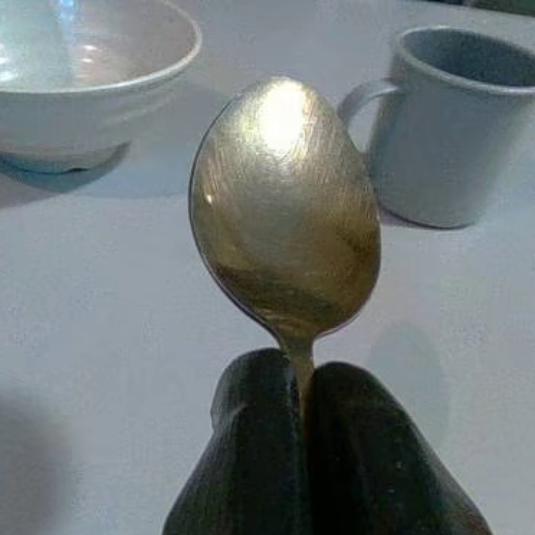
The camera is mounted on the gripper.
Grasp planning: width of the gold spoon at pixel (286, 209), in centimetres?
4.8cm.

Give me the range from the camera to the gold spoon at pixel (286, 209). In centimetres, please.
11.6cm.

